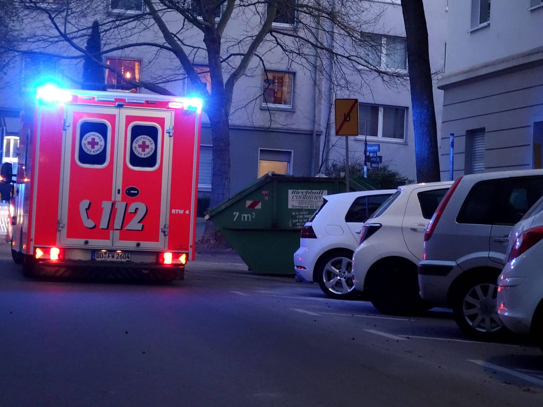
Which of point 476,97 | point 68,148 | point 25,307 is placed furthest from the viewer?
point 476,97

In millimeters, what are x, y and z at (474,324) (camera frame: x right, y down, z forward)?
(2052, 1228, 8927)

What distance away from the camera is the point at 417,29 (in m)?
16.3

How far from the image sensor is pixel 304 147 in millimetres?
32807

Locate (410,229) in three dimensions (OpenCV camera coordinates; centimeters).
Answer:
(168, 31, 1060)

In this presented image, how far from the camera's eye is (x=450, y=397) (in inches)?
238

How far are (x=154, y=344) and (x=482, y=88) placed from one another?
13.5 metres

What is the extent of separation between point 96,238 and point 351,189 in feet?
18.6

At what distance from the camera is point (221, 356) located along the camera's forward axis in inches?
290

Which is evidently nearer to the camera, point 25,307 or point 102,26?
point 25,307

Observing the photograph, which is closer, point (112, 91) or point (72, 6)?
point (112, 91)

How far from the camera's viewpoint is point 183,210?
13198 mm

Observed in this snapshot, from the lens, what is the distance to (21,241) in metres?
13.7

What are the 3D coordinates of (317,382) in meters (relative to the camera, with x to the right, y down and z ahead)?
(0.34, 1.31, 6.43)

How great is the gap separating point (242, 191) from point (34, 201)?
4.93 meters

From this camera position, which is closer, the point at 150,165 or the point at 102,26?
the point at 150,165

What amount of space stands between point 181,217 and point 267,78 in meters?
12.8

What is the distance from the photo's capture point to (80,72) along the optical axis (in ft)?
100

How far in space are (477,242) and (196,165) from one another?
5529 millimetres

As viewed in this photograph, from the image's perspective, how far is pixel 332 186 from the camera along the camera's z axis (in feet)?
55.0

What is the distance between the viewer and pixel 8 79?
1200 inches

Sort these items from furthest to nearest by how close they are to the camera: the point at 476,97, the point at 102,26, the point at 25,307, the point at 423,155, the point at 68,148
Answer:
the point at 102,26 → the point at 476,97 → the point at 423,155 → the point at 68,148 → the point at 25,307

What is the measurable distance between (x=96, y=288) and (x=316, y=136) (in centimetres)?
2077
